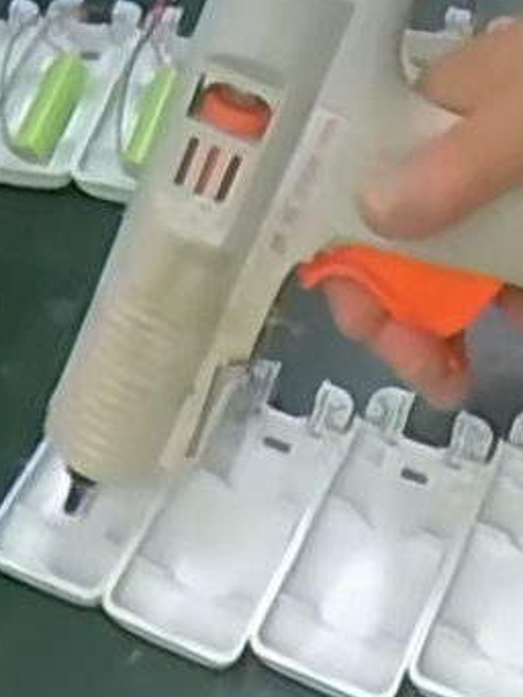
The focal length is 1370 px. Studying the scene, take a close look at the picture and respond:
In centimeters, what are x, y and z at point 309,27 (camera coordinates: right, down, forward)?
(1.2, -8.1, 33.8)

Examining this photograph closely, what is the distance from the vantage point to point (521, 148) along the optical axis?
1.101 feet

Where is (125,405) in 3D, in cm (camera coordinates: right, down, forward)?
(-3.9, 1.6, 39.9)

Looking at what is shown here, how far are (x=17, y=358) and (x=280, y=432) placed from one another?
10.3 cm

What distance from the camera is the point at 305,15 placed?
1.101 ft

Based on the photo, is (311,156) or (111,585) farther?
(111,585)

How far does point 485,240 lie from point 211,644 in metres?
0.144

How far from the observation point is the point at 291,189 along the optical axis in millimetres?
367

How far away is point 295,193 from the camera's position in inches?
14.40

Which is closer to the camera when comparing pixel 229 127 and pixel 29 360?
pixel 229 127

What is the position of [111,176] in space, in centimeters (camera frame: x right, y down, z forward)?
(-5.7, -6.5, 51.7)

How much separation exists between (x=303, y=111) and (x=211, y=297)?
0.060m

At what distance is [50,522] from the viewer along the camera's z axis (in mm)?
446

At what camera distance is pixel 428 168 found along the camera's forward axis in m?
0.333

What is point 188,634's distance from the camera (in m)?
0.420

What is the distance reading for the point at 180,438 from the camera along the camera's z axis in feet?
1.350

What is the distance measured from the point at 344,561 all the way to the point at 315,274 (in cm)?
9.7

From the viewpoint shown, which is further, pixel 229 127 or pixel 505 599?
pixel 505 599

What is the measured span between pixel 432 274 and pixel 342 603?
0.109 meters

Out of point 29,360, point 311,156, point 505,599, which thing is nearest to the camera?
point 311,156

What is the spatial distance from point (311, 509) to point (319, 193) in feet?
0.385

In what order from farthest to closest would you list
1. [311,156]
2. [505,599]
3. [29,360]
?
[29,360] → [505,599] → [311,156]

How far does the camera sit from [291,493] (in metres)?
0.440
